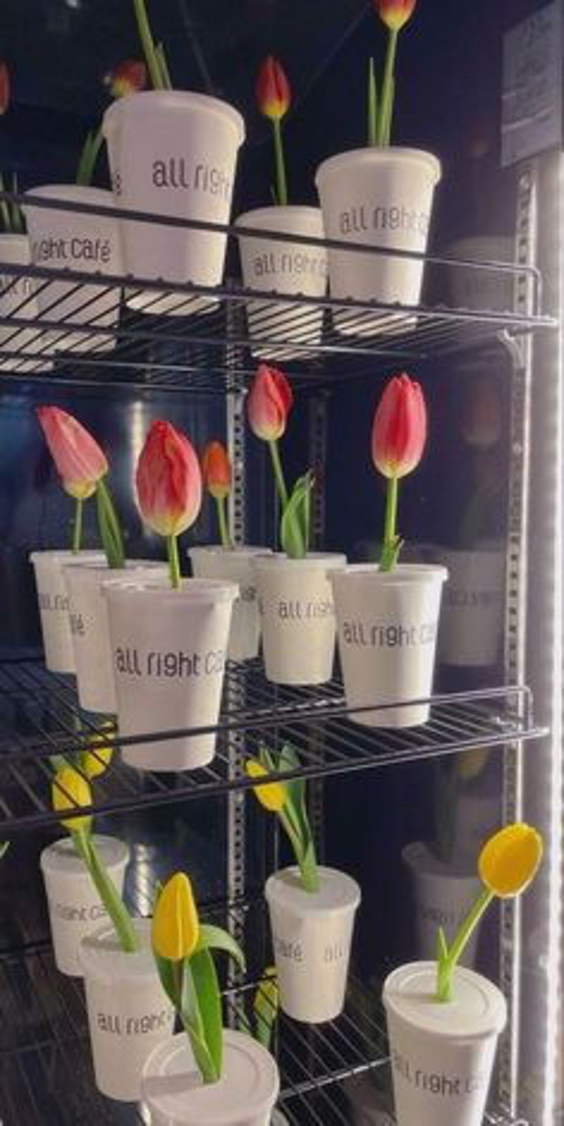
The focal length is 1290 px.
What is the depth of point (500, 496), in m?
0.992
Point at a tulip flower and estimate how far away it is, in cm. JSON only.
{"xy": [192, 971], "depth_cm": 88.3}
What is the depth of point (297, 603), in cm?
101.4
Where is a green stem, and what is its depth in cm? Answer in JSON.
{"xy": [106, 892], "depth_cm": 97.0}
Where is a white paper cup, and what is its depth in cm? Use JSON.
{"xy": [173, 185], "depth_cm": 85.1}
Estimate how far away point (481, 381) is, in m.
1.015
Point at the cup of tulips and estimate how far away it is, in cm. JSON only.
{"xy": [390, 586], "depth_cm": 89.7}
